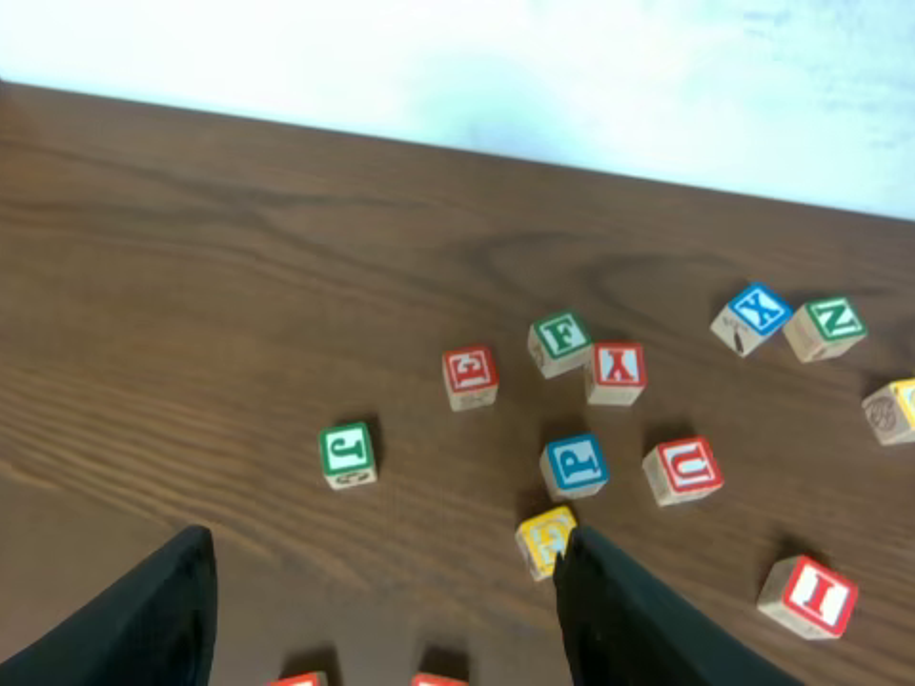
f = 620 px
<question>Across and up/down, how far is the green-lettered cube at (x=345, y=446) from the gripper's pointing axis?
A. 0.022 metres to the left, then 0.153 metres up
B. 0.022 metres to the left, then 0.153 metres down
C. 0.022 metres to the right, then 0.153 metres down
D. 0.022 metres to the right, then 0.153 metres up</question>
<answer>B</answer>
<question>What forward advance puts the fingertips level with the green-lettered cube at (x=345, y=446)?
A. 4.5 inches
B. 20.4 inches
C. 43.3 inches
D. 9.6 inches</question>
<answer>D</answer>
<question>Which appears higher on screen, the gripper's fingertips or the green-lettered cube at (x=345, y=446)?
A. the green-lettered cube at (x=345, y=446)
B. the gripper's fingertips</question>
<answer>A</answer>
